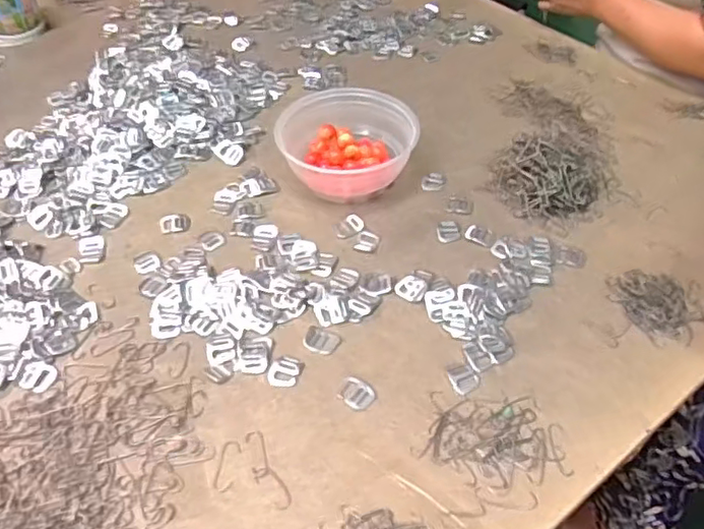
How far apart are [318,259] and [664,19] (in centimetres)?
60.5

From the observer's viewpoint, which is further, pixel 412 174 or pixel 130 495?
pixel 412 174

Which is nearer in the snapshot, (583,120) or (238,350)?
(238,350)

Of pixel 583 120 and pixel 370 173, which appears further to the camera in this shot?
pixel 583 120

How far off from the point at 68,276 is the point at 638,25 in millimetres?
836

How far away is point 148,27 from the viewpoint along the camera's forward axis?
106.4 cm

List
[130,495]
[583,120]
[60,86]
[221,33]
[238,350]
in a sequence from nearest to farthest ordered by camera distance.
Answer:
[130,495] < [238,350] < [583,120] < [60,86] < [221,33]

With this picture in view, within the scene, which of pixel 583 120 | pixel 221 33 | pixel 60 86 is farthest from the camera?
pixel 221 33

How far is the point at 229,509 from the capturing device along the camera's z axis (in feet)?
1.646

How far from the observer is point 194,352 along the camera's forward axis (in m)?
0.605

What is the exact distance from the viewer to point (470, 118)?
0.871m

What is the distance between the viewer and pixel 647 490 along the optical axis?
85.2 cm

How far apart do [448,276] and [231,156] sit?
1.090 ft

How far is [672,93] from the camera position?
893 mm

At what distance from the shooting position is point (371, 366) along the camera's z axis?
59.2 cm

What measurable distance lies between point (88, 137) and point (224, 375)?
42.5 cm

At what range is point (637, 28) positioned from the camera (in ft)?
2.981

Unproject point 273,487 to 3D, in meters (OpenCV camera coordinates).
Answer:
(-0.063, 0.182, 0.511)

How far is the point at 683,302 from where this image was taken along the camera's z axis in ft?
2.070

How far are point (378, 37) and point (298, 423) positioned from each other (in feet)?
2.295

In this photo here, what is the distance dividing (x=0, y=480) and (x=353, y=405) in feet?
0.970

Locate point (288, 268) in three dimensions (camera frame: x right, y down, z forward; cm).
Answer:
(-6.8, 0.4, 67.4)

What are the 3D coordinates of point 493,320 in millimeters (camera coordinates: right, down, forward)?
(140, 56, 616)
